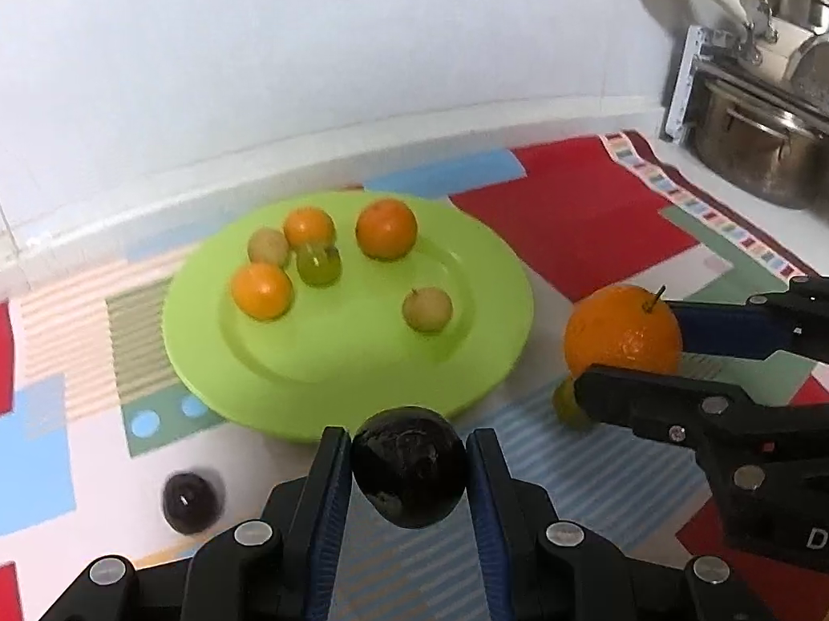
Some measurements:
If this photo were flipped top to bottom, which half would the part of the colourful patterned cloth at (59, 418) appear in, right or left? Left
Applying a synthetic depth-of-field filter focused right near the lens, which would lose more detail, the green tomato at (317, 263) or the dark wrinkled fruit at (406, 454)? The green tomato
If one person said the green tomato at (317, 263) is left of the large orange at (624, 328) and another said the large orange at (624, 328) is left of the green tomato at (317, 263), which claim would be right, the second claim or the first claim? The first claim
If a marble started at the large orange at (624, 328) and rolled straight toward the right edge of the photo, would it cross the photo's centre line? No
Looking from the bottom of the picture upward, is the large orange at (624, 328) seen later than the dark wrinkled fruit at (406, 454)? Yes
